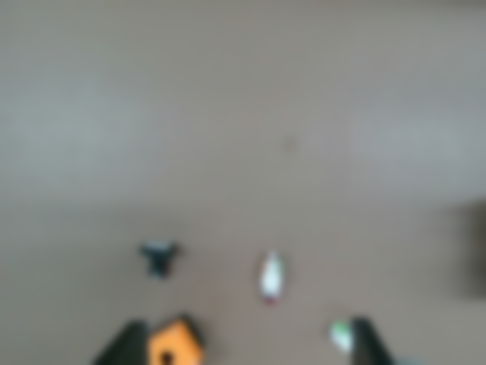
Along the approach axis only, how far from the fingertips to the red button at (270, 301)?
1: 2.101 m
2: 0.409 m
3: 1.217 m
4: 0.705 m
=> 2
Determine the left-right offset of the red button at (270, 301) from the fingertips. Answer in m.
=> Right by 0.004 m
